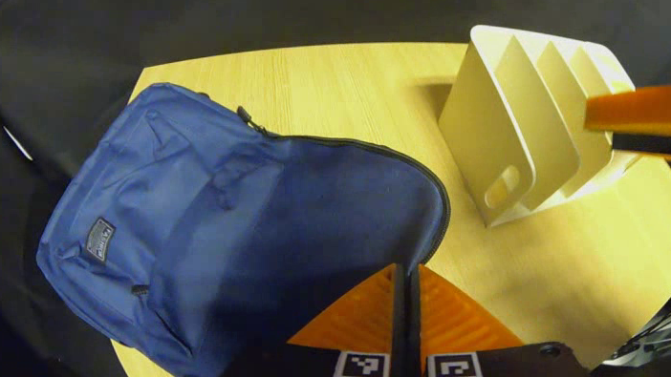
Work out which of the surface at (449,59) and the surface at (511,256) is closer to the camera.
the surface at (511,256)

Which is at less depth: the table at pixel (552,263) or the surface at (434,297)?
the surface at (434,297)

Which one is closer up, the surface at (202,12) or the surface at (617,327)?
the surface at (617,327)

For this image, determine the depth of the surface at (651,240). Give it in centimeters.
34.8 cm

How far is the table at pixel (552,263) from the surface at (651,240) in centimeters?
28.9 cm

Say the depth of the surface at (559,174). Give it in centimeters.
32.1 cm

